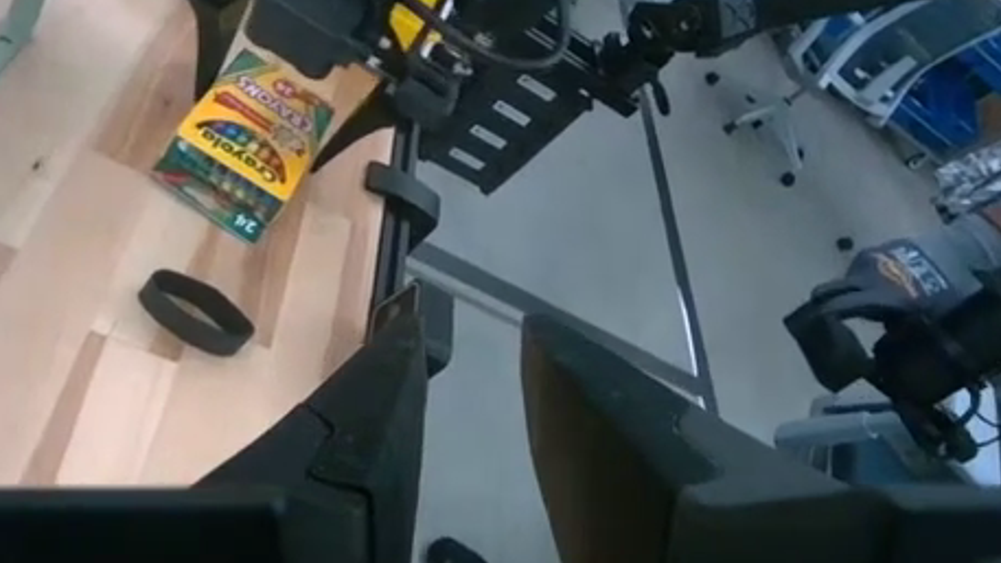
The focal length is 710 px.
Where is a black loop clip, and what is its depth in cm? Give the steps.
Location: (217, 336)
Opposite edges: (180, 336), (213, 287)
Apparent size = √((213 - 180)² + (336 - 287)²) = 59 px
Physical size ≈ 2.8 cm
Depth = focal length × physical size / apparent size = 710 × 2.8 / 59 = 33.7 cm
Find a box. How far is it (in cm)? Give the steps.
Location: (242, 150)
Opposite edges: (197, 105), (301, 181)
Apparent size = √((301 - 197)² + (181 - 105)²) = 129 px
Physical size ≈ 7.4 cm
Depth = focal length × physical size / apparent size = 710 × 7.4 / 129 = 40.7 cm
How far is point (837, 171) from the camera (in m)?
3.839
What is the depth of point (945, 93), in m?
4.479
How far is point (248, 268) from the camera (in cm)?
39.9
